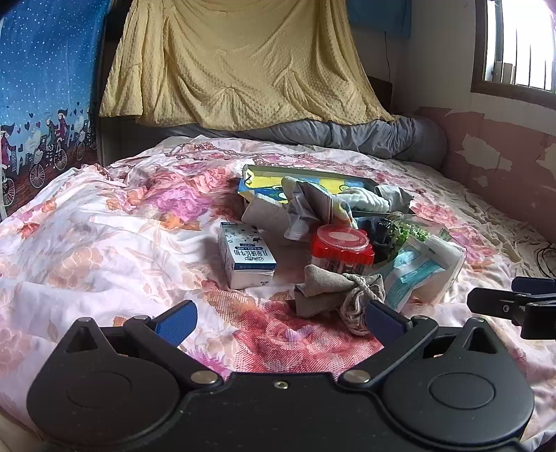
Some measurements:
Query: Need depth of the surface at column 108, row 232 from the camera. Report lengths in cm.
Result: roughly 24.4 centimeters
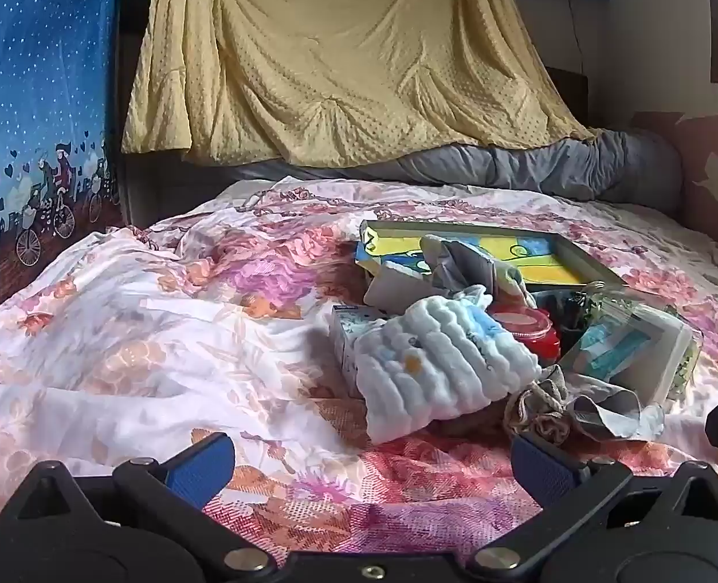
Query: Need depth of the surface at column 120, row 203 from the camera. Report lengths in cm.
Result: roughly 133.4 centimeters
